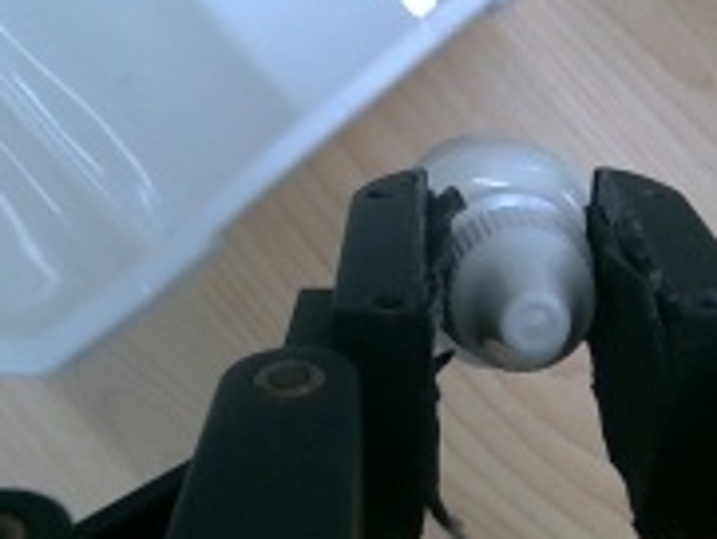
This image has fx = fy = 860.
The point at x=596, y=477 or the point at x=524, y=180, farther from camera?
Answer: the point at x=596, y=477
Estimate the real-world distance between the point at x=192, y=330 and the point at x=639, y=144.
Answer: 16.5 cm
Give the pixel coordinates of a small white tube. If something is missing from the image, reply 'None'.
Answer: x=509, y=255
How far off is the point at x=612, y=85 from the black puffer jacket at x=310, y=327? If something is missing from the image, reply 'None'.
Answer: None
